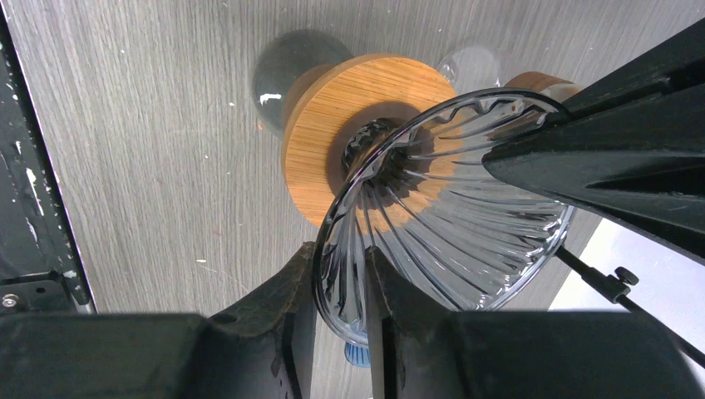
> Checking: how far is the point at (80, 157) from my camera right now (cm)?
The point at (80, 157) sits about 26.5 centimetres away.
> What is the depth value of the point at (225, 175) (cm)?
31.4 centimetres from the camera.
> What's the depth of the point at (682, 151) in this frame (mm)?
84 millimetres, roughly.
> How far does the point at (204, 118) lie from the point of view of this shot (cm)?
I'd say 28.3 centimetres.
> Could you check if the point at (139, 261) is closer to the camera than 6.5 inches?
no
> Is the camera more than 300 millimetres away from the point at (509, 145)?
no
